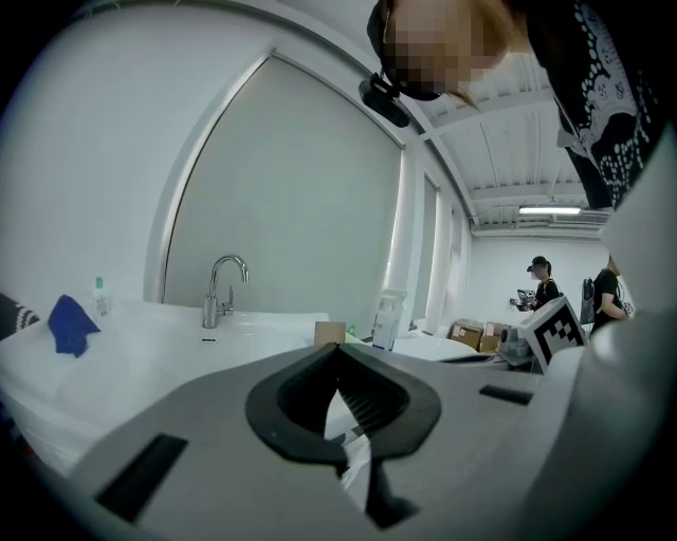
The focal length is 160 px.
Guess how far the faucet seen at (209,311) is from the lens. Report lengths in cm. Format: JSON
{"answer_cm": 44.2}
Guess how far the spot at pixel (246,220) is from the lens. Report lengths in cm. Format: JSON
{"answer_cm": 69.6}
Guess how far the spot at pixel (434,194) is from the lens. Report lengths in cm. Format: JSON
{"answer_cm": 202.1}
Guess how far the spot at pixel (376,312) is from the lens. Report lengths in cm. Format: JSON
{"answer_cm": 137.7}
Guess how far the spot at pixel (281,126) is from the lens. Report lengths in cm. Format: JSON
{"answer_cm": 72.5}
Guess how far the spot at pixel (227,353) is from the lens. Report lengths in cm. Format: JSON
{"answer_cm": 41.7}
